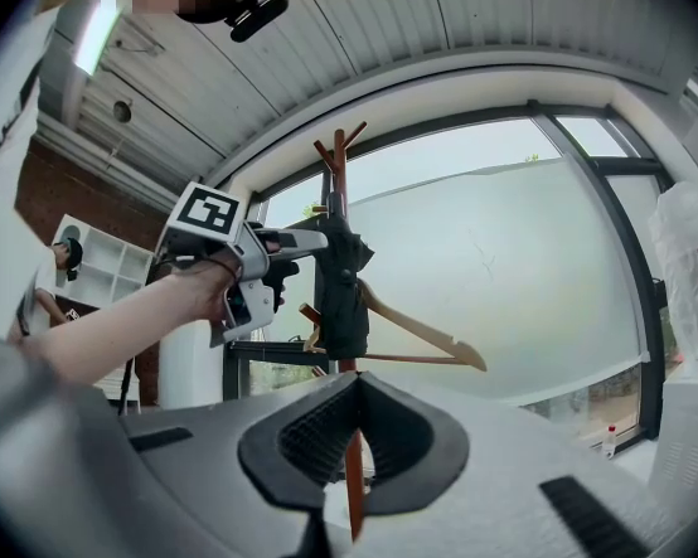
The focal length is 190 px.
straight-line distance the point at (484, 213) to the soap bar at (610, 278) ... Not in frame
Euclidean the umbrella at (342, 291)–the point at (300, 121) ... 160 cm
